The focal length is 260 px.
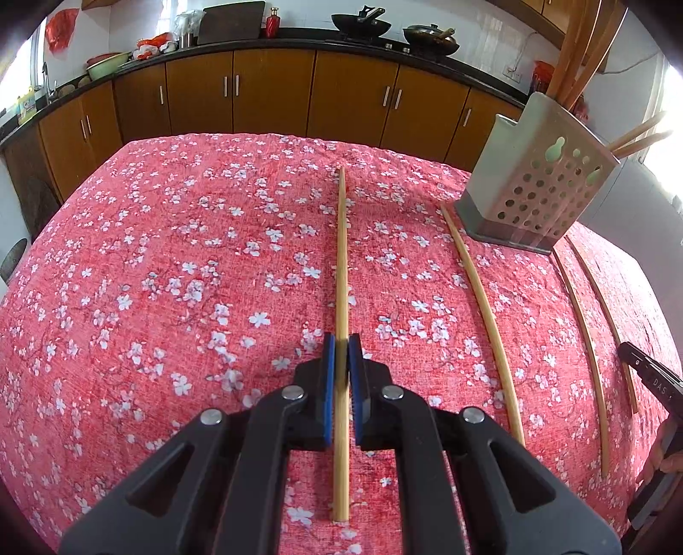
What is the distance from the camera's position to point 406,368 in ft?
0.426

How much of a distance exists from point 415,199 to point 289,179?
0.389 feet

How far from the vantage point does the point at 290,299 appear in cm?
14.5

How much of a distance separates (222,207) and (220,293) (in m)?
0.082

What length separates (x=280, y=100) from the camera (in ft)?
3.321

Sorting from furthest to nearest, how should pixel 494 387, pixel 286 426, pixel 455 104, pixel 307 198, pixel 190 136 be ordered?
pixel 455 104 → pixel 190 136 → pixel 307 198 → pixel 494 387 → pixel 286 426

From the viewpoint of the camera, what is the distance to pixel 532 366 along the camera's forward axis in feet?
0.455

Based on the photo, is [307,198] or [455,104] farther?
[455,104]

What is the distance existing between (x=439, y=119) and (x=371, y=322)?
4.444ft

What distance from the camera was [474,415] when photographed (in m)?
0.064

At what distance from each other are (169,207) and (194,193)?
0.026 meters

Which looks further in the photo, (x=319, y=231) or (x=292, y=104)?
(x=292, y=104)

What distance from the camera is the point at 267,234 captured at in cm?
17.5

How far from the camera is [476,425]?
0.197 ft

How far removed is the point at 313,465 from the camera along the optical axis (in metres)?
0.093

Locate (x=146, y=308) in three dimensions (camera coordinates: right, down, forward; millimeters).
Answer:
(-114, 17, 123)

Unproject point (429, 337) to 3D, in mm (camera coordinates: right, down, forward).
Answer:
(52, 34, 144)

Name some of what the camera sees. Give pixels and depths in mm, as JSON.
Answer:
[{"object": "perforated utensil holder", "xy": [542, 183], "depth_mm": 160}, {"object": "red floral cloth", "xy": [170, 255], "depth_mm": 149}, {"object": "bamboo chopstick", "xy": [341, 255], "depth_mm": 169}]
